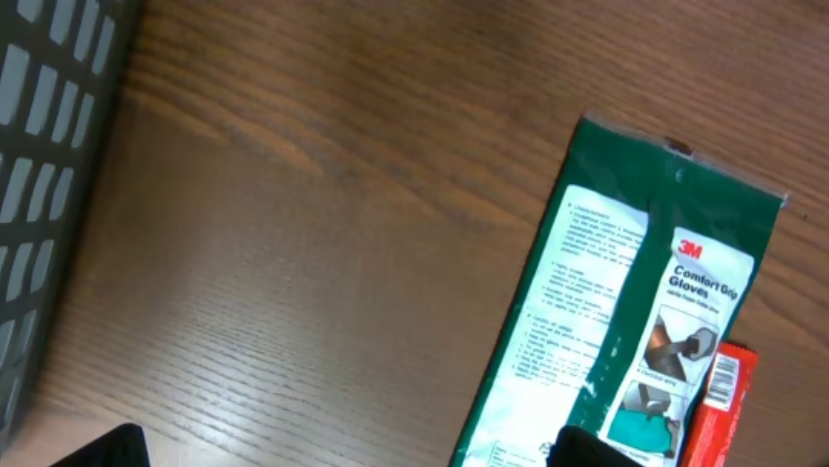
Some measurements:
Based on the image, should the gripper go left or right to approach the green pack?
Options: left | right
right

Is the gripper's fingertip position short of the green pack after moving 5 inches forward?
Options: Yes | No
Yes

